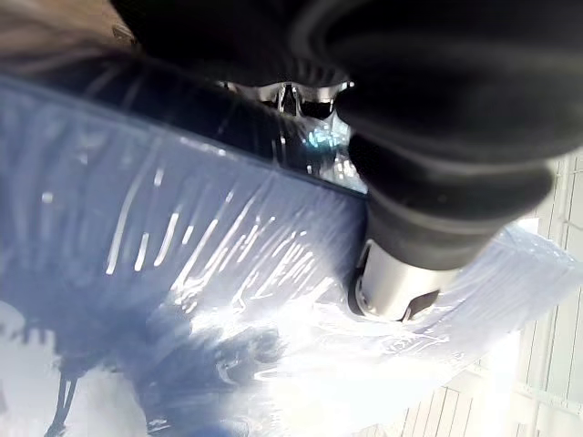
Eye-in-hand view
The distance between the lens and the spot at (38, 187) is 2.8 in.
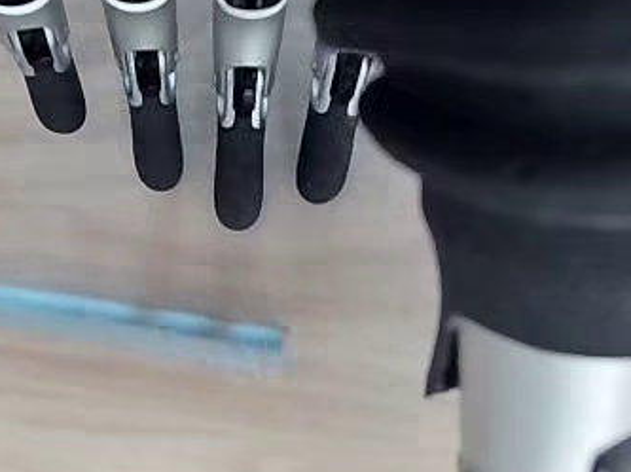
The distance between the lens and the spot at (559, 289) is 2.3 in.
